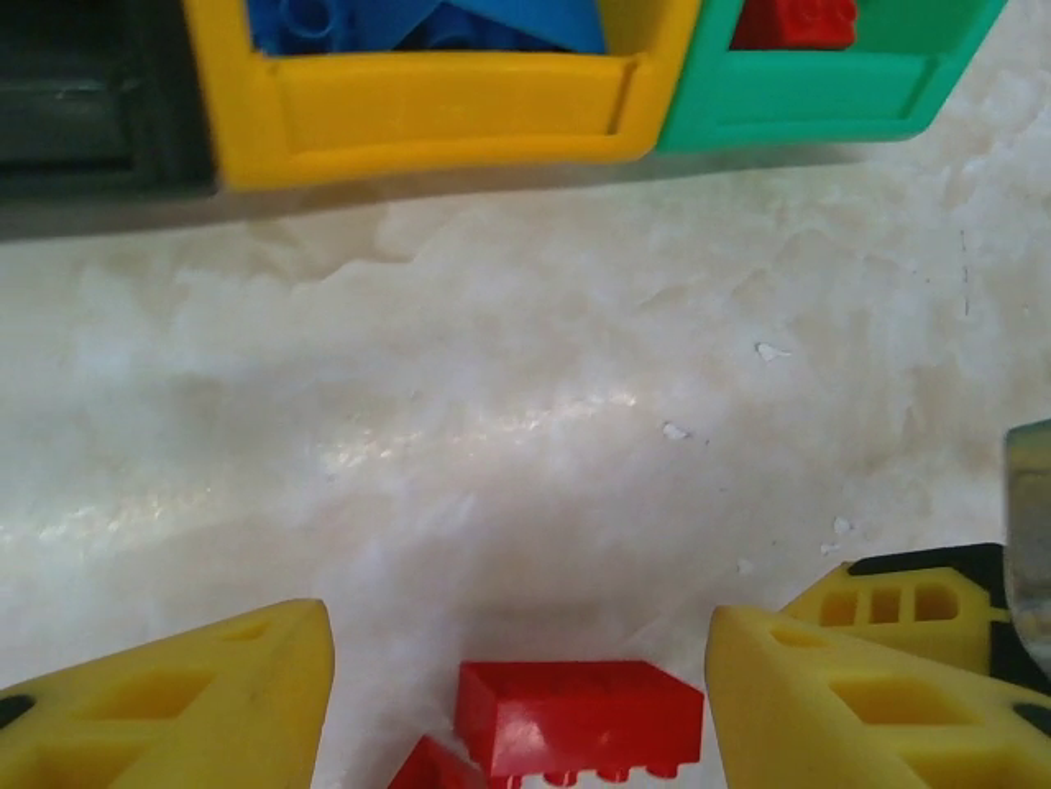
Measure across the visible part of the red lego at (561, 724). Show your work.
Real span ≈ 6.9 cm
Opposite edges: (455, 726), (701, 723)
Apparent span = √((701 − 455)² + (726 − 723)²) = 246 px
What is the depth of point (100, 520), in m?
0.16
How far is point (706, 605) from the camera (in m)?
0.22
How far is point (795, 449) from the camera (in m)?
0.24
